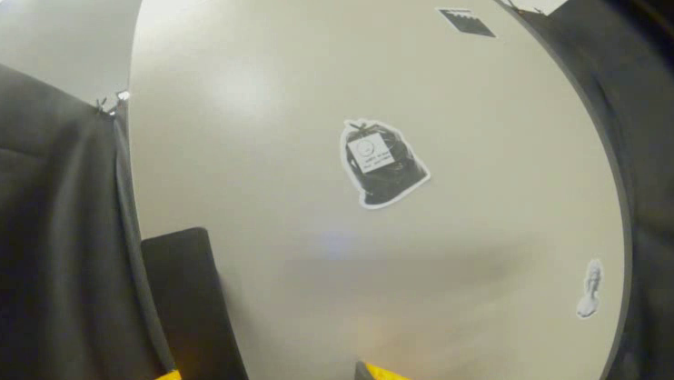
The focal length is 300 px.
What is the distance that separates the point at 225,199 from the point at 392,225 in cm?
8.6

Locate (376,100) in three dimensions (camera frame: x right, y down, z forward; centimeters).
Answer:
(2.4, -6.0, 16.5)

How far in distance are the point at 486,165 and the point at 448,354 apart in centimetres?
12.5

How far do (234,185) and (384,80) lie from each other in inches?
4.43

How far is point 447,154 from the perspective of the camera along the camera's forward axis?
16.1cm

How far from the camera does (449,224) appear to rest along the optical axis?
0.151m

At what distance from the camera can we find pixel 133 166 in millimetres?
145

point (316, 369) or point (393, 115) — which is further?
point (393, 115)

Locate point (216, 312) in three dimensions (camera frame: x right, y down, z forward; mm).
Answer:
(-45, 52, 97)

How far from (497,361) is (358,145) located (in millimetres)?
168

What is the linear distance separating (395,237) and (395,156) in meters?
0.049

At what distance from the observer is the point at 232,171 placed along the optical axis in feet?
0.485

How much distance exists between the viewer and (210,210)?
0.465ft

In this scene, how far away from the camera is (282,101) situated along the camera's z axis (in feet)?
0.527

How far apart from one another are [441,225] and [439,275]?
29mm

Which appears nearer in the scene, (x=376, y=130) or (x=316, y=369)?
(x=316, y=369)

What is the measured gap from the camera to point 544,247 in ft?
0.507

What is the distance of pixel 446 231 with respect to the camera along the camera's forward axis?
0.492ft

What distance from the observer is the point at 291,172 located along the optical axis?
0.494ft

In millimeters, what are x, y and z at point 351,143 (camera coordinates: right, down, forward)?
(8, -29, 157)
